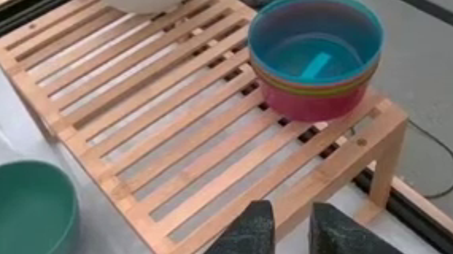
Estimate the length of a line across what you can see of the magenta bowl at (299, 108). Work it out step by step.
Real size ≈ 8.3 cm
Opposite edges: (265, 101), (356, 103)
Size in the image = sqrt((356 - 265)^2 + (103 - 101)^2) = 91 px
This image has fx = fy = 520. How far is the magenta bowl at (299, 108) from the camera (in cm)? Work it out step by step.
Distance from the camera = focal length * real size / size in the image = 520 * 8.3 / 91 = 47.4 cm
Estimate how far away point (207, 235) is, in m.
0.420
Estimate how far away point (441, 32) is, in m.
2.051
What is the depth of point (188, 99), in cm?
52.3
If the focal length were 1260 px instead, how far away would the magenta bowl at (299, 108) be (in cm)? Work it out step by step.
Distance from the camera = focal length * real size / size in the image = 1260 * 8.3 / 91 = 114.9 cm
